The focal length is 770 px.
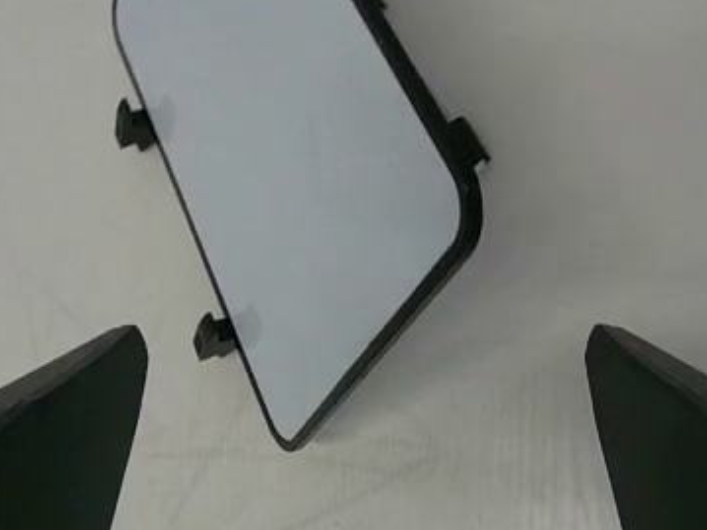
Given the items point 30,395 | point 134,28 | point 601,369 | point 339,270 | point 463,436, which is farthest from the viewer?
point 134,28

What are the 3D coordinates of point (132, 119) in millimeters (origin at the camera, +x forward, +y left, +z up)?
(459, 131, 87)

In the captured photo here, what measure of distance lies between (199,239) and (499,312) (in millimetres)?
170

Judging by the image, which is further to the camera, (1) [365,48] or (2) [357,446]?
(2) [357,446]

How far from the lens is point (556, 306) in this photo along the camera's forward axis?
0.36 metres

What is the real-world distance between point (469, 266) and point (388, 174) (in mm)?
137

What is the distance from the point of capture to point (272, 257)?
34.7 cm

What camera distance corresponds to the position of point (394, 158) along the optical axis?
0.811 ft

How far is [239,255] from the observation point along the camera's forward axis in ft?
1.25

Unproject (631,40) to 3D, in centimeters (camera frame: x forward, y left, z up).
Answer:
(36.4, -13.4, 10.8)

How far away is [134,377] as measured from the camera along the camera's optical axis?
0.480 ft

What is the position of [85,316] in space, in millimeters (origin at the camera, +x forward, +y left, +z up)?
(481, 166, -32)

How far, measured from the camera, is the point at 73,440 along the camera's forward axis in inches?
4.59

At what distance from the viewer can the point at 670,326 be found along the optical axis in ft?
1.09

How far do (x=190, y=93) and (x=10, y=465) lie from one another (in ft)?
1.07

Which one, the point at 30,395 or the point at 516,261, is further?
the point at 516,261

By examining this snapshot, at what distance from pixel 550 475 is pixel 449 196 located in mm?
175

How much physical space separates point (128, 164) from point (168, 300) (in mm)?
98

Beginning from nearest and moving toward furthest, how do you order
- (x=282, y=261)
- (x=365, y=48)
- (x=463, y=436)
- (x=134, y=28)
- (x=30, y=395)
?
(x=30, y=395) < (x=365, y=48) < (x=282, y=261) < (x=463, y=436) < (x=134, y=28)

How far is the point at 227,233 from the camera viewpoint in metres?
0.39

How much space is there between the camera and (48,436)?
0.352ft

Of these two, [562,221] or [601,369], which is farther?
[562,221]

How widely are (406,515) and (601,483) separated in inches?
3.68
